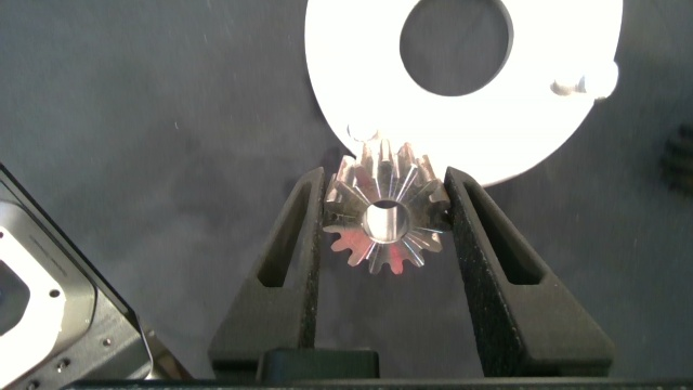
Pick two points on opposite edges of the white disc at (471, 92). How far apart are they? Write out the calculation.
True size ≈ 12.2 cm
Endpoints: (315, 92), (610, 92)
Apparent size = 610 - 315 = 295 px
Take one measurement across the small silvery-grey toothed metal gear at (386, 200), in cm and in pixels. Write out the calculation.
True size ≈ 4.1 cm
Endpoints: (386, 140), (386, 262)
Apparent size = 262 - 140 = 122 px
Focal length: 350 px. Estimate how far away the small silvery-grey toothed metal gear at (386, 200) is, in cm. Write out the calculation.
Distance = focal length * true size / apparent size = 350 * 4.1 / 122 = 11.8 cm
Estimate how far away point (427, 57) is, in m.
0.166
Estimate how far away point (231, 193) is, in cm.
19.9
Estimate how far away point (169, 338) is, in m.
0.236
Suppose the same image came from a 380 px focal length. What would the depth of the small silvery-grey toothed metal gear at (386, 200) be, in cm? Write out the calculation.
Distance = focal length * true size / apparent size = 380 * 4.1 / 122 = 12.8 cm
